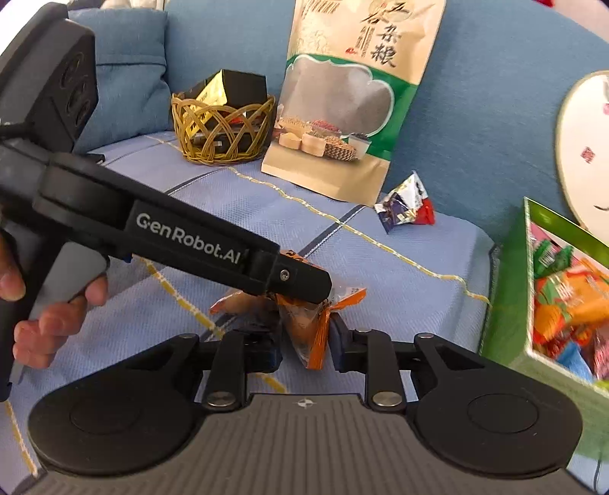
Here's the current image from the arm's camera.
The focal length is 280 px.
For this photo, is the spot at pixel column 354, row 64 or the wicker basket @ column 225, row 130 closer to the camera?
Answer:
The spot at pixel column 354, row 64.
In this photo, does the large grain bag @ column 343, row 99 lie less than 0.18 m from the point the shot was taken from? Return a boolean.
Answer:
False
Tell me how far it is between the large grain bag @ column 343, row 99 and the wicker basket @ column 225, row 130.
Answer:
~0.136 m.
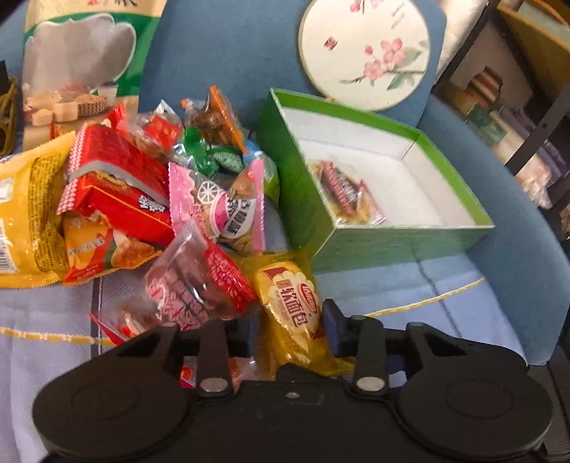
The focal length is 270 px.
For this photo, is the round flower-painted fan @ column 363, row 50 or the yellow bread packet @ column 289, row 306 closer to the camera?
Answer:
The yellow bread packet.
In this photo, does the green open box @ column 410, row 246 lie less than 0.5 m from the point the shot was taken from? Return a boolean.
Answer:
True
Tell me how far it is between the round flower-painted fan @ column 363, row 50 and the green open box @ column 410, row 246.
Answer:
~0.257 m.
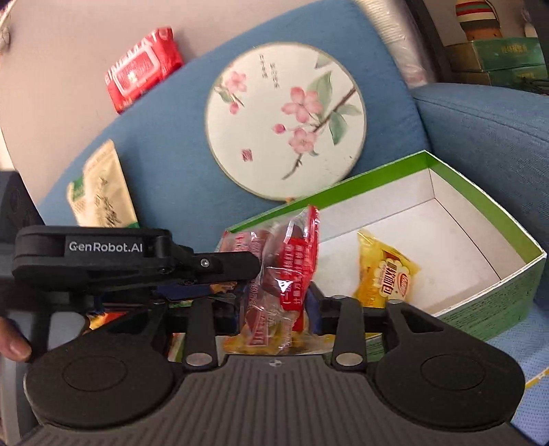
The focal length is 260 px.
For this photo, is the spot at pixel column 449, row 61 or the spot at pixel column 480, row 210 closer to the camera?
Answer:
The spot at pixel column 480, row 210.
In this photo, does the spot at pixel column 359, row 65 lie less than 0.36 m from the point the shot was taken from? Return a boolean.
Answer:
True
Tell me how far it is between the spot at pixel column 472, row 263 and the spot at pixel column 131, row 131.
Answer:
~0.506 m.
